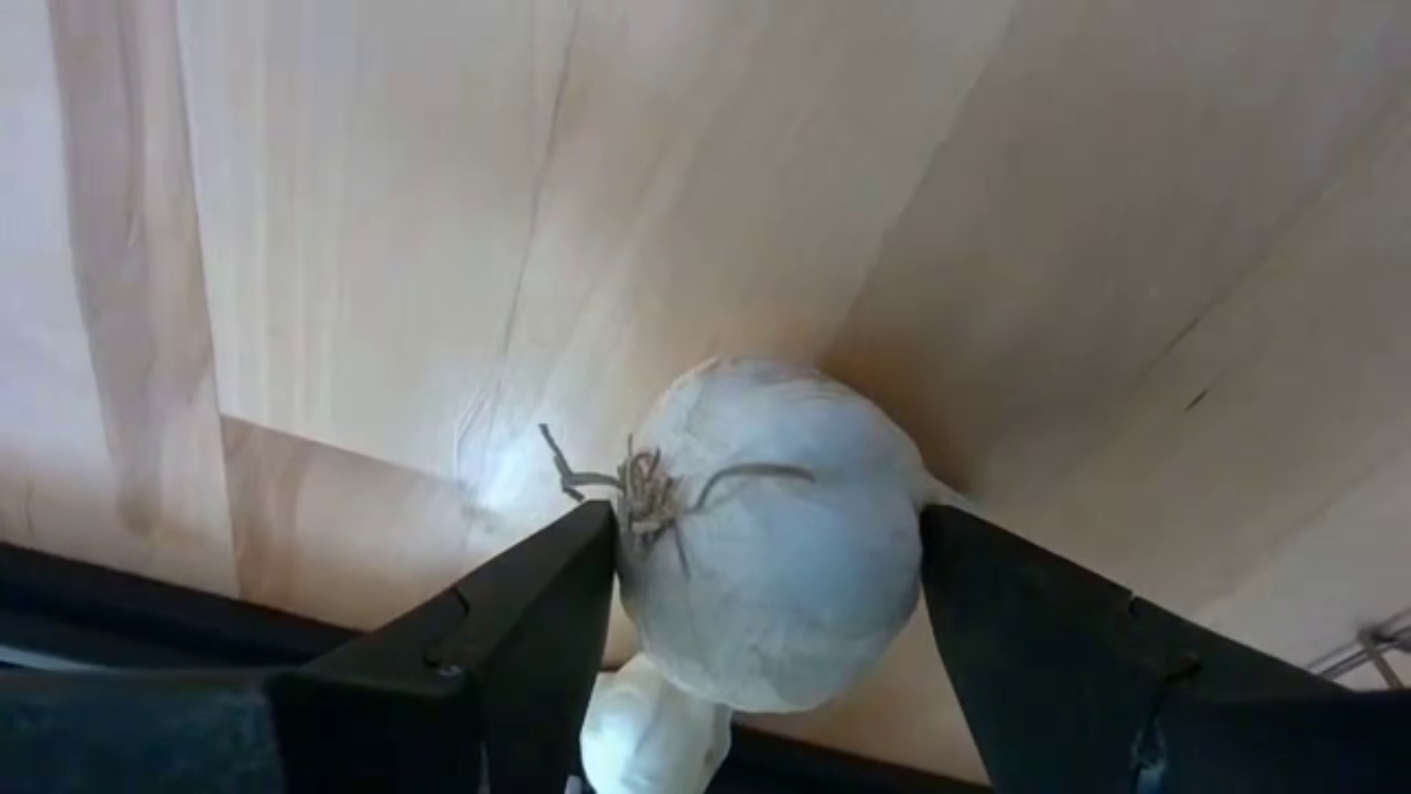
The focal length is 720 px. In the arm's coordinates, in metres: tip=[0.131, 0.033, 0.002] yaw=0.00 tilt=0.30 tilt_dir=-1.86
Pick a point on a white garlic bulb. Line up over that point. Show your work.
White garlic bulb: at (770, 537)
Going straight down, the gripper lands at: (777, 528)
Offset right in the picture ≈ -0.002 m
Offset up in the picture ≈ 0.012 m
Picture right, in the arm's axes = (cos(yaw), sin(yaw)) = (cos(0.00), sin(0.00)) = (1.000, 0.000)
Picture up, in the arm's axes = (-sin(yaw), cos(yaw)) = (0.000, 1.000)
Move = offset right × picture right + offset up × picture up = -0.002 × (1.000, 0.000) + 0.012 × (0.000, 1.000) = (-0.002, 0.012) m
Target = tip + move = (0.131, 0.033) + (-0.002, 0.012) = (0.129, 0.045) m
Distance to move = √((-0.002)² + 0.012²) = 0.012 m
Lined up before the move (within 0.02 m)? 0.012 < 0.02, so yes
